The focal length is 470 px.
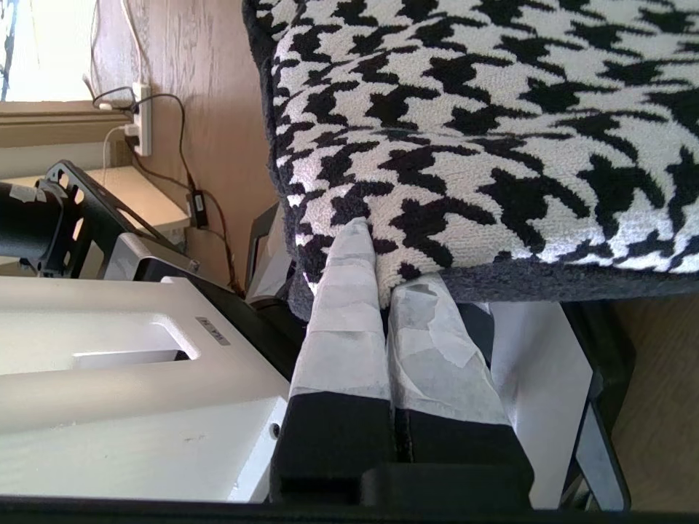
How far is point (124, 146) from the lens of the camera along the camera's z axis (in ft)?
5.021

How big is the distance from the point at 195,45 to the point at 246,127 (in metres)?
0.276

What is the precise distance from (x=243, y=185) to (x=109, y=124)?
2.028ft

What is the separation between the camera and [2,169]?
4.373ft

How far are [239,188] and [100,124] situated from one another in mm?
608

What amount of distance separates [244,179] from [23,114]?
0.744m

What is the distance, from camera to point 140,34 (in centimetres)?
135.2

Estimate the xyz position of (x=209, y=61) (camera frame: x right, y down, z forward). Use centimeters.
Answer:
(-35.2, -50.0, 115.4)

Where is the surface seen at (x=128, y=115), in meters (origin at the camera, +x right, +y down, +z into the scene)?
(-0.711, -0.471, 1.473)

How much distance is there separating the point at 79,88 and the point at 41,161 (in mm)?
517

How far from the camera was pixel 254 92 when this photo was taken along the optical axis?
1059 millimetres

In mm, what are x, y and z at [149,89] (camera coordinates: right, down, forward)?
(-607, -523, 1391)

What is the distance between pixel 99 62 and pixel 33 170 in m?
0.472

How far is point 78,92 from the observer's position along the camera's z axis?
1763 mm

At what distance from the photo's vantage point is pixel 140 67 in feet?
4.584

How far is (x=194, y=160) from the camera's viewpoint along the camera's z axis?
1320mm

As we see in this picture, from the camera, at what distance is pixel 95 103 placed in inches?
58.89

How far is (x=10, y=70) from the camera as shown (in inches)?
89.72
